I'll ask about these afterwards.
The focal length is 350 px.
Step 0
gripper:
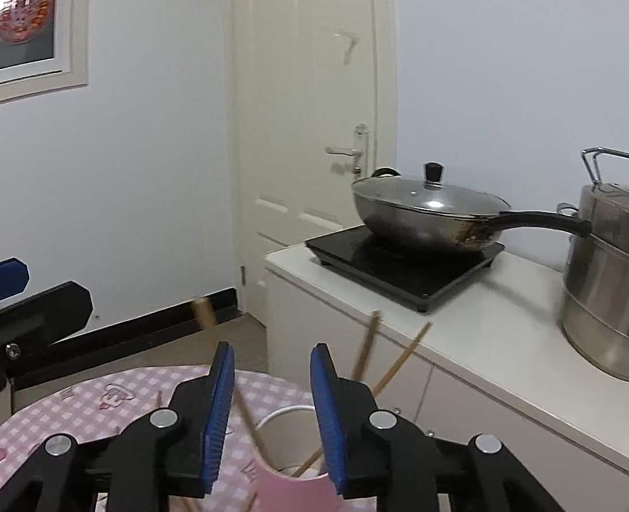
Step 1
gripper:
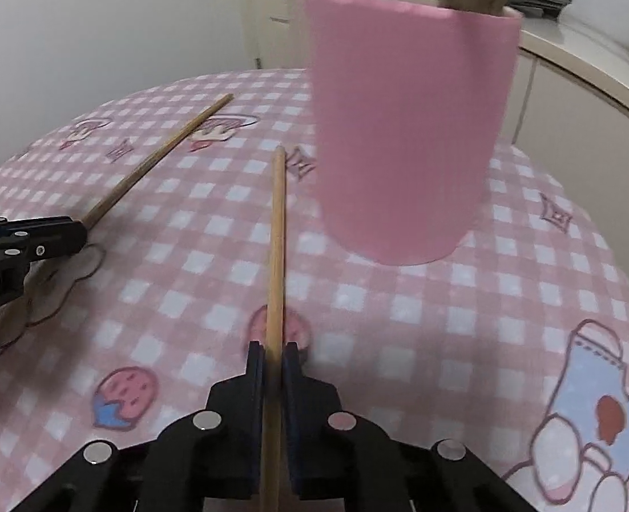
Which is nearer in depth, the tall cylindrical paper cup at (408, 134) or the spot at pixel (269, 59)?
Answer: That's the tall cylindrical paper cup at (408, 134).
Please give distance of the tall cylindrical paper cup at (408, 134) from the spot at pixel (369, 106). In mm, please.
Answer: 15 mm or so.
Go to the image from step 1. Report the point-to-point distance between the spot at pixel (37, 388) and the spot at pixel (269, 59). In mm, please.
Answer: About 1606 mm apart.
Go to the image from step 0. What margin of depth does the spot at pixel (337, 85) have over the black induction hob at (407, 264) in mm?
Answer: Just about 470 mm.
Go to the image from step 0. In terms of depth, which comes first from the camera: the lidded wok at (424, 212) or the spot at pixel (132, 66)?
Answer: The lidded wok at (424, 212) is closer.
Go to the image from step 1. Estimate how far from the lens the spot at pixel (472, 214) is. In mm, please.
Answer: The camera is 147 mm from the spot at pixel (472, 214).
